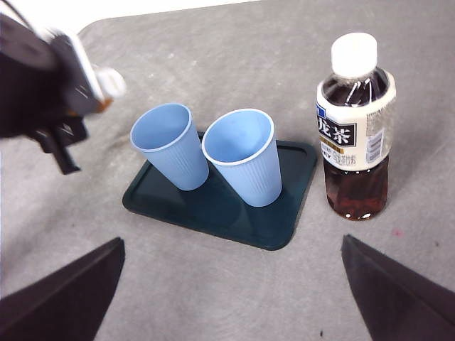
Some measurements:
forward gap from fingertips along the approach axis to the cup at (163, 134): 33.0 cm.
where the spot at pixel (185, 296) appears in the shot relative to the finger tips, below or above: Below.
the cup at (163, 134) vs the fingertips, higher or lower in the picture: Higher.
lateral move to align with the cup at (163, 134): 9.7 cm left.
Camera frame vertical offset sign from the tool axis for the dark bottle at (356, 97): Up.
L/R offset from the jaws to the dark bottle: 9.2 cm right.
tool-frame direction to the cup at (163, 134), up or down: Down.
